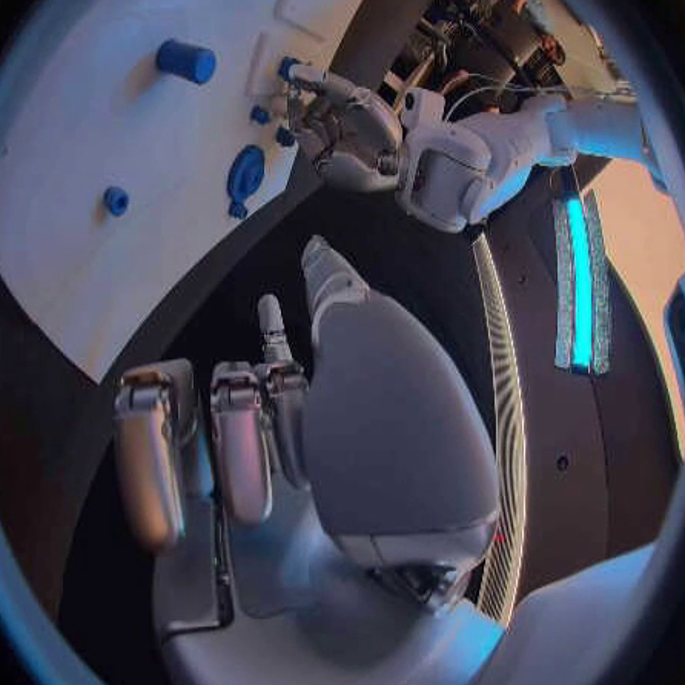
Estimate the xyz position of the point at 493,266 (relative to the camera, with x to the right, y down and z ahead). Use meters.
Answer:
(1.603, -0.634, 1.816)

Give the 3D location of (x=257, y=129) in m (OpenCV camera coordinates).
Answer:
(-0.095, -0.199, 0.179)

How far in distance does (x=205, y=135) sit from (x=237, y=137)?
0.05 m

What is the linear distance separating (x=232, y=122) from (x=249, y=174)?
0.06 meters

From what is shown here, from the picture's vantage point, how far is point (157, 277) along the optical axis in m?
0.16

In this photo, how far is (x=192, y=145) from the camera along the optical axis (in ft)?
0.37

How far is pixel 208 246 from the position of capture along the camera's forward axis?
0.23 metres

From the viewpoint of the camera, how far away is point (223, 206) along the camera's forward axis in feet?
0.69

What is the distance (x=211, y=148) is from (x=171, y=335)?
8.84 inches

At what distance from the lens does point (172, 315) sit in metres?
0.23

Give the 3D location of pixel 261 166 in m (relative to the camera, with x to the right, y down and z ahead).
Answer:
(-0.099, -0.179, 0.214)

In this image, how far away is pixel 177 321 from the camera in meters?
0.25

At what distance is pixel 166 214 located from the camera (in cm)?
13.0

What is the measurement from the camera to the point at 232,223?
256 mm

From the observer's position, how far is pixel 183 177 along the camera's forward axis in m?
0.13
